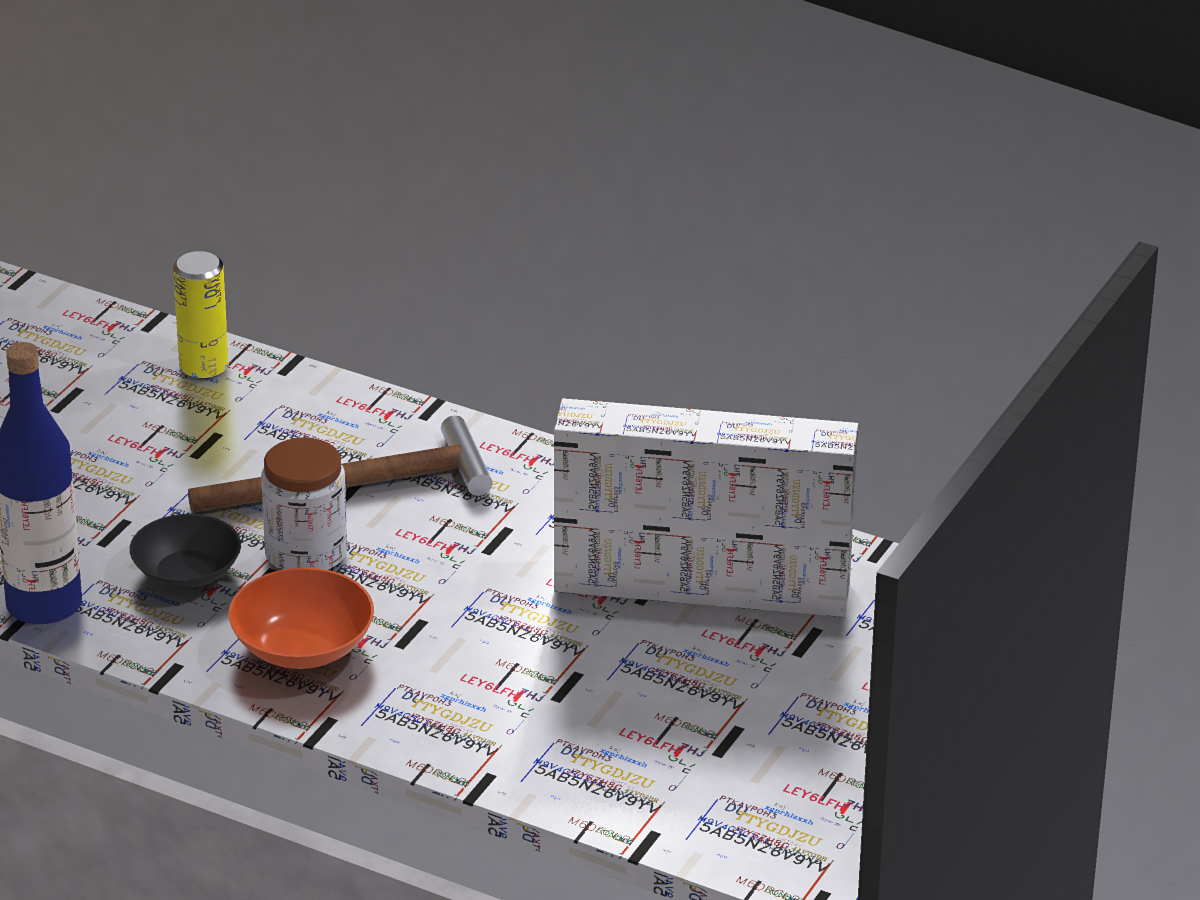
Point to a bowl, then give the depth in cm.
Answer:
[185,550], 422.6 cm

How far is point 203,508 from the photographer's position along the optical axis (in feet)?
14.03

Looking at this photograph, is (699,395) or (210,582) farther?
(699,395)

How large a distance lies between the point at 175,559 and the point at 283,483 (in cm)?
15.9

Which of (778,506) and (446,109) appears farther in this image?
(446,109)

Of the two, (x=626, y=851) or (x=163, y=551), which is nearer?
(x=626, y=851)

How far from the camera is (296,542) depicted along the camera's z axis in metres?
4.17

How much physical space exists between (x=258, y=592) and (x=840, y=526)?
57.8 centimetres

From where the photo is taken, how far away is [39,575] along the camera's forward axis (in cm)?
409.8

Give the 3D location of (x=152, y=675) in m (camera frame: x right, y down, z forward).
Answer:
(-0.436, 0.220, 4.068)

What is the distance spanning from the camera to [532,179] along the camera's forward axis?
6598 millimetres

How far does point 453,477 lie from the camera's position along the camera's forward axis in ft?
14.24

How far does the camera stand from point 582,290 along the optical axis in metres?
6.34

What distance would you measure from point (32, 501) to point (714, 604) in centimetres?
68.2

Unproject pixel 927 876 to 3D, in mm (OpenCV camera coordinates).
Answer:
(300, 391, 3825)

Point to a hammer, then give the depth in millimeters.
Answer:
(372, 470), 4313 millimeters

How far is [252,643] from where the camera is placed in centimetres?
408.8

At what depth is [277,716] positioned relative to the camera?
4.02 metres

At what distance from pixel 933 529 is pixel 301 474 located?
82.3cm
